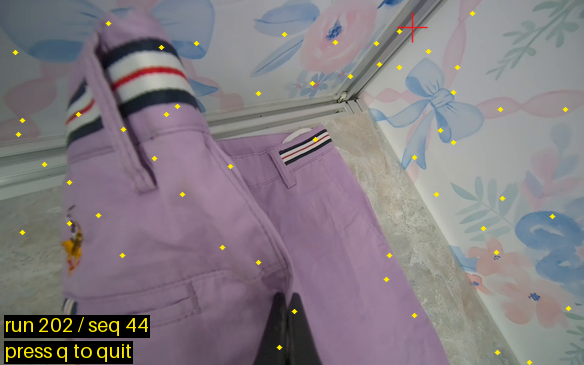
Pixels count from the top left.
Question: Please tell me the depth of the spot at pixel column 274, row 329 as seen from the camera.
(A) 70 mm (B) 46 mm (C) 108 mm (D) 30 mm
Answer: A

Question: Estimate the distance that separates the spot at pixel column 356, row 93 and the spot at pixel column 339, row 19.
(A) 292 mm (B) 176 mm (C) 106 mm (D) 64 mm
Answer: B

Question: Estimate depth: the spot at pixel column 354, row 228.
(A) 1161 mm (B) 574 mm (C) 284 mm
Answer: C

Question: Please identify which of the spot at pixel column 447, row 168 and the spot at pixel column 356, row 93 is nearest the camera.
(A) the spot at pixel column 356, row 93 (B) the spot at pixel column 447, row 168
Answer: B

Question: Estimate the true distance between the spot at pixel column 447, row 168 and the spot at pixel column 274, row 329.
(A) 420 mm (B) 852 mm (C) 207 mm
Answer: A

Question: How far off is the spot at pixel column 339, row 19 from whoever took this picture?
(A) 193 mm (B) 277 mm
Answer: B

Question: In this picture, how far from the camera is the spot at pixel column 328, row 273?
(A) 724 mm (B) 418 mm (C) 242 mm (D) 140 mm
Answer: C

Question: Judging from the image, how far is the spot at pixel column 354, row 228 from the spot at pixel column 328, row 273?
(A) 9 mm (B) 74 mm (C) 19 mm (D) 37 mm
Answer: B

